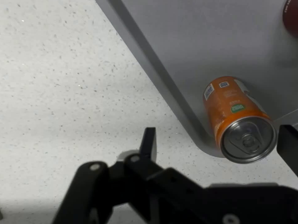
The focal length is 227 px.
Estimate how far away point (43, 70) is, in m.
0.280
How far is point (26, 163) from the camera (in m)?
0.344
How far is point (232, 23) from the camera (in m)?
0.260
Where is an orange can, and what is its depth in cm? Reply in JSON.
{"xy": [231, 103], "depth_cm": 22.2}
